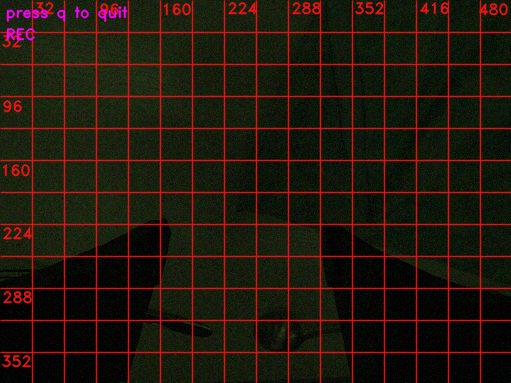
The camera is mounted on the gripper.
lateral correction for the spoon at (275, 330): right
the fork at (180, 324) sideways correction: 0.067 meters to the left
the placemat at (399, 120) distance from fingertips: 0.187 meters
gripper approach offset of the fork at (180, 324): 0.012 meters
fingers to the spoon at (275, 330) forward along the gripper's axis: 0.014 meters
